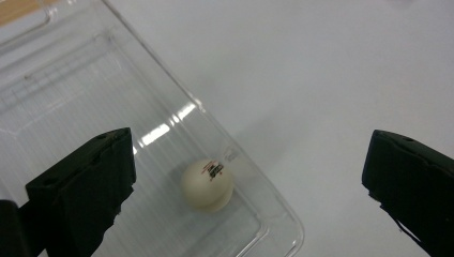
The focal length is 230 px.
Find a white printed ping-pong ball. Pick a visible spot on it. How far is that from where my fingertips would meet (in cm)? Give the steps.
Where the fingertips would meet: pixel (246, 144), depth ≈ 11.4 cm
White printed ping-pong ball: pixel (207, 179), depth ≈ 16.1 cm
Forward = object depth − fingertip depth = 16.1 − 11.4 = 4.7 cm
Right of the fingertips ≈ -2.3 cm
Down from the fingertips ≈ 2.7 cm
Total distance = √(forward² + right² + down²) = √(4.7² + (-2.3)² + 2.7²) = 5.9 cm
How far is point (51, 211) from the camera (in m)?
0.06
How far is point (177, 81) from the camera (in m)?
0.23
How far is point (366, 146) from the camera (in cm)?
22.7
